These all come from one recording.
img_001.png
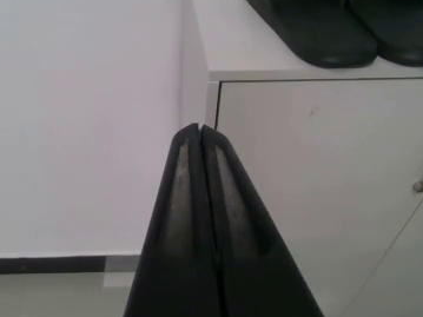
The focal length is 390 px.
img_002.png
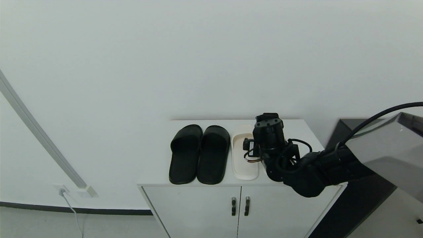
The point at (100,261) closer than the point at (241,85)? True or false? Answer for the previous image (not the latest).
false
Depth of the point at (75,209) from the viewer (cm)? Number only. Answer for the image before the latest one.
88.1
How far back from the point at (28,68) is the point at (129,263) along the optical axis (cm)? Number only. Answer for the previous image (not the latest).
40.7
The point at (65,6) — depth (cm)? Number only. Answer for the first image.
57.2
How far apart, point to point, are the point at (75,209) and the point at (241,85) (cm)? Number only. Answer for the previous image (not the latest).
66.7
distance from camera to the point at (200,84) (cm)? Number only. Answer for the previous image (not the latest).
38.2
